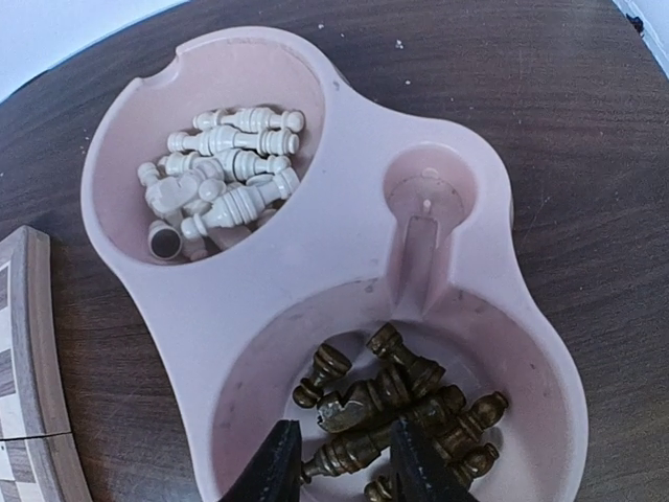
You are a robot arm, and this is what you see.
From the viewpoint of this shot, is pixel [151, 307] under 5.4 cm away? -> no
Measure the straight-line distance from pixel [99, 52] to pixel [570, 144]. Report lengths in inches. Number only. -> 16.1
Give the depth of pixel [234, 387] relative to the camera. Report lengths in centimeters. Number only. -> 11.4
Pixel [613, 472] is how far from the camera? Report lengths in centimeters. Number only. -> 11.8
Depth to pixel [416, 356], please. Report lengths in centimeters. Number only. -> 13.6
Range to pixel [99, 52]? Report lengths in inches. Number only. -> 10.3
